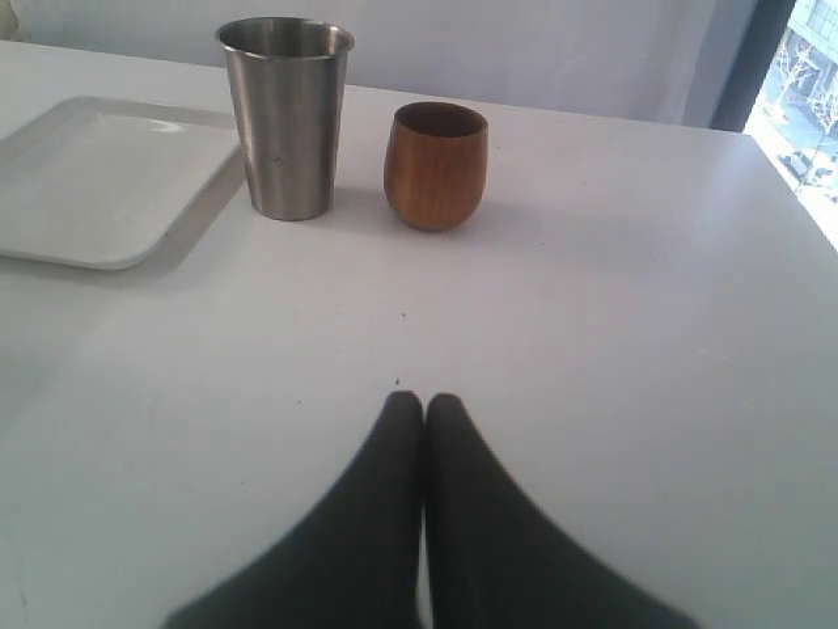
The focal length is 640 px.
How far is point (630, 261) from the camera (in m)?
0.48
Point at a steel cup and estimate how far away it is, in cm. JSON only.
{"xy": [286, 118], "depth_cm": 42.5}
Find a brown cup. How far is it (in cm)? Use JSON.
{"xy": [435, 163], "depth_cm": 44.6}
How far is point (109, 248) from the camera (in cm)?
43.9
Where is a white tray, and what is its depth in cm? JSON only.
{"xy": [92, 184], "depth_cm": 50.8}
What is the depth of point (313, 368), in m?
0.36
